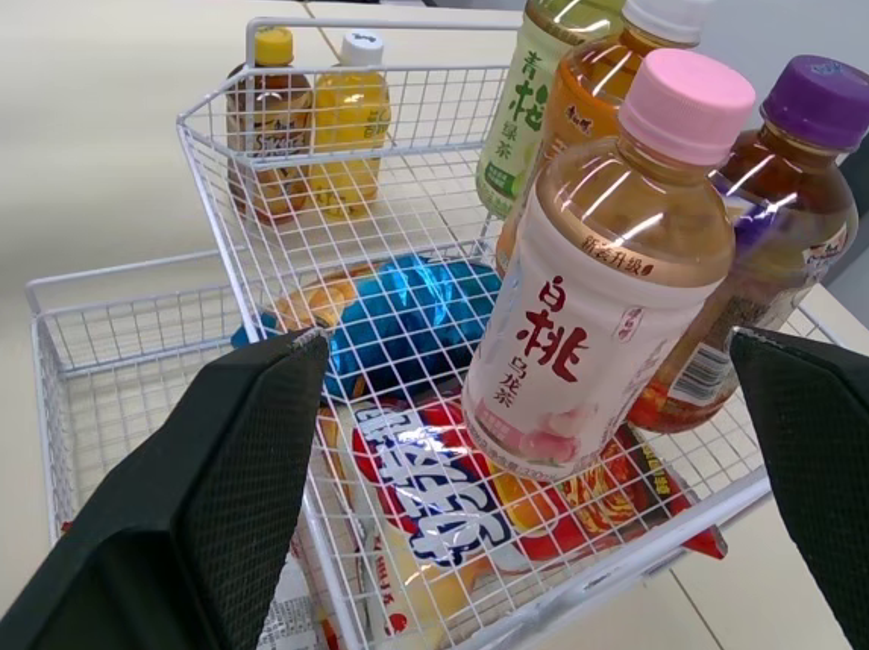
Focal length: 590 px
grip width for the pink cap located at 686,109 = 1.3 inches
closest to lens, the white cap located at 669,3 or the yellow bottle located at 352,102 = the white cap
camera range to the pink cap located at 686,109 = 6.0 inches
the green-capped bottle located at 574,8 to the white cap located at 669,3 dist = 2.9 inches
